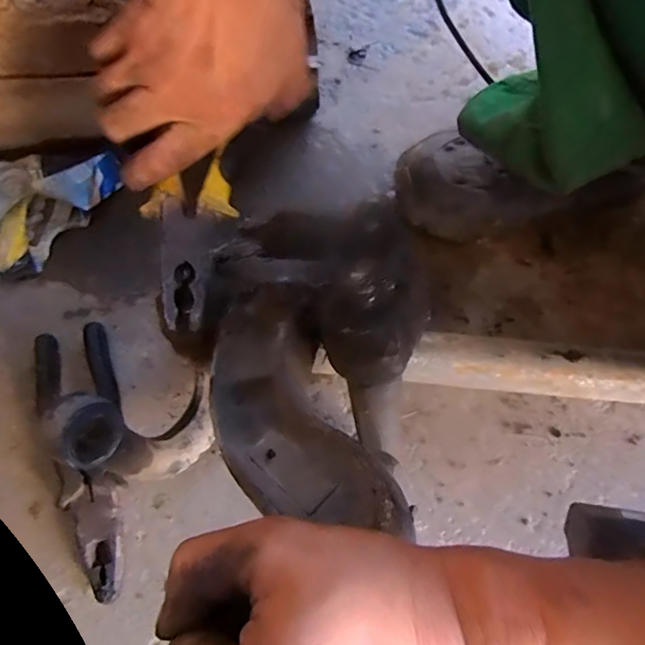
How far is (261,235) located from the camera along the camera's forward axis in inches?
14.32

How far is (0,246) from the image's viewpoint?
435mm

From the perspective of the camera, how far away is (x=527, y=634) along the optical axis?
6.47 inches

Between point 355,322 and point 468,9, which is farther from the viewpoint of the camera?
point 468,9

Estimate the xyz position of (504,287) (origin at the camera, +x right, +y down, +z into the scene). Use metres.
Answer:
(0.161, -0.031, 0.456)

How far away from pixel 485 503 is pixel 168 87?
0.351 metres

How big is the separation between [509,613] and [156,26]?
0.310m

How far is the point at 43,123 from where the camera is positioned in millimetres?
447

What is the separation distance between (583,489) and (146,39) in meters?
0.421

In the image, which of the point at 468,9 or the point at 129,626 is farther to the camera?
the point at 468,9

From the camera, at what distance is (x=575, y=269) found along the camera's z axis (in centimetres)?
46.5

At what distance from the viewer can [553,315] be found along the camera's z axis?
0.442m

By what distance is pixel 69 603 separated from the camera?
349mm

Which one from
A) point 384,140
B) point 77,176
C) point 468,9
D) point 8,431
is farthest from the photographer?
point 468,9

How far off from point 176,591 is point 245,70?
25.1 cm

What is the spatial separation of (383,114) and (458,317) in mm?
223

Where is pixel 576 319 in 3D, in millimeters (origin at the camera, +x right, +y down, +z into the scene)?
(217, -2, 439)

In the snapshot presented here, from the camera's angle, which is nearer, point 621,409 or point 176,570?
point 176,570

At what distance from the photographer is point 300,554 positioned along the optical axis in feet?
0.575

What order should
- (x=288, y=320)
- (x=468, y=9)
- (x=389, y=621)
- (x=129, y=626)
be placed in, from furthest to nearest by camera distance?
(x=468, y=9) > (x=129, y=626) > (x=288, y=320) > (x=389, y=621)

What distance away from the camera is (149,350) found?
0.415 meters

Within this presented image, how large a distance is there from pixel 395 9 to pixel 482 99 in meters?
0.270

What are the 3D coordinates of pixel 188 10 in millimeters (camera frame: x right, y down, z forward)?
(-69, -161, 265)
